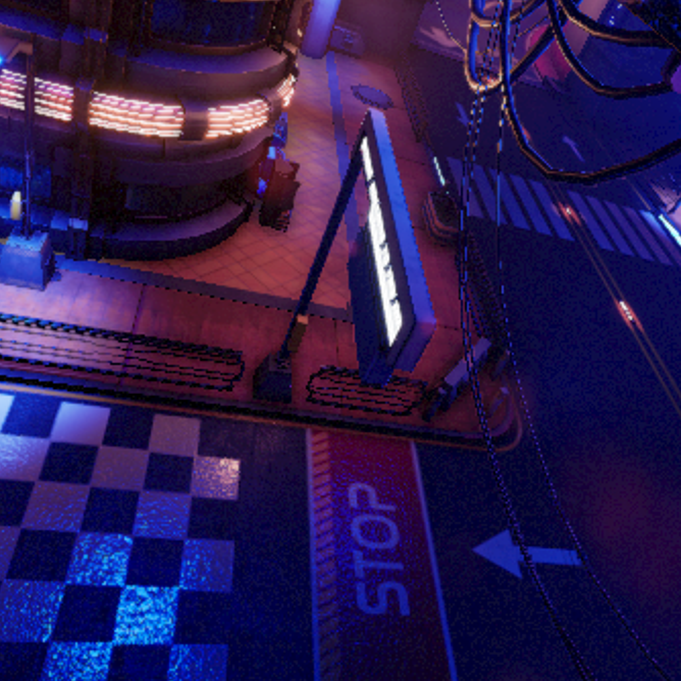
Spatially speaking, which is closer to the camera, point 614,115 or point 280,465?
point 280,465

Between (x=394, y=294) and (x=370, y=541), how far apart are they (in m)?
7.41

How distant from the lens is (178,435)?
14.2m

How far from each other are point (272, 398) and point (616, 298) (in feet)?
49.7

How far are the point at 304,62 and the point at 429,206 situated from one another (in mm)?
12256

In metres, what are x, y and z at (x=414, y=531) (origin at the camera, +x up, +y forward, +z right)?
(-4.00, 14.29, 1.65)

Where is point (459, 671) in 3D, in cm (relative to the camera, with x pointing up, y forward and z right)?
(-603, 1249, 225)

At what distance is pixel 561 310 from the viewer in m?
22.2

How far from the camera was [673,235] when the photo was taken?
29.9 m

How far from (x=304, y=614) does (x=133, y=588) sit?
3.02 metres

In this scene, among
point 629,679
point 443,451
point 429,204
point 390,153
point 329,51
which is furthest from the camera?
point 329,51

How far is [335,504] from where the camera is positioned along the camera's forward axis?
46.4 ft

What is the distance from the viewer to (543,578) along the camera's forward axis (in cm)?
1443

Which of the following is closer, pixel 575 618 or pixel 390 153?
pixel 390 153

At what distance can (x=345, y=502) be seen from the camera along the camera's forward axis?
562 inches

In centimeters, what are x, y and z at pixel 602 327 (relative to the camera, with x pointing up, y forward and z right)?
(52, 2229, 923)

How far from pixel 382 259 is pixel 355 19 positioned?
28.9 metres

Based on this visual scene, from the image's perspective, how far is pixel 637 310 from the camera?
23.8 m

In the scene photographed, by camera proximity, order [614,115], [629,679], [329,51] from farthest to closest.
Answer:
[614,115], [329,51], [629,679]

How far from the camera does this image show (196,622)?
38.6 feet

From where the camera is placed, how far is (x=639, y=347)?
22094 millimetres

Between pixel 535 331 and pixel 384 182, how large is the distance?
13.2 m
